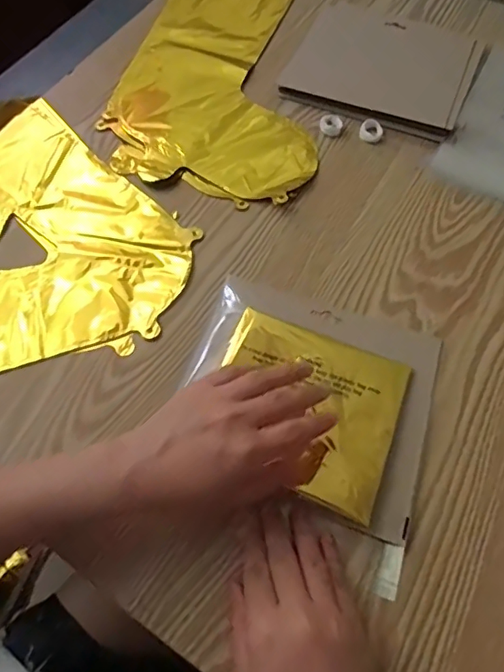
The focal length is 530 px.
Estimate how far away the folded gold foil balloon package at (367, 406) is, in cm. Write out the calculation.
Edges: (182, 382), (422, 456)
Real size ≈ 19.4 cm
Size in the image = √((422 - 182)² + (456 - 382)²) = 251 px
Distance from the camera = focal length × real size / size in the image = 530 × 19.4 / 251 = 41.0 cm
